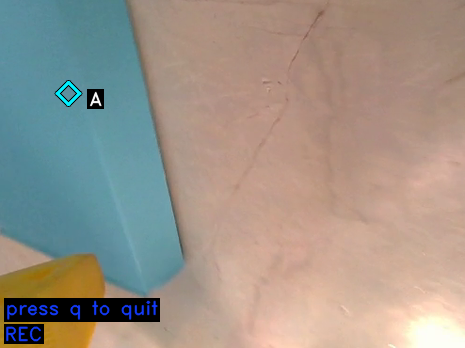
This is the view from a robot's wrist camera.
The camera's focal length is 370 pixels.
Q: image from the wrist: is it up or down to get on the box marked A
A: up
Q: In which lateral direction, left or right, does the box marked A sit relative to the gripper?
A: left
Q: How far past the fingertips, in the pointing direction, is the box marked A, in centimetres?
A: 7.1
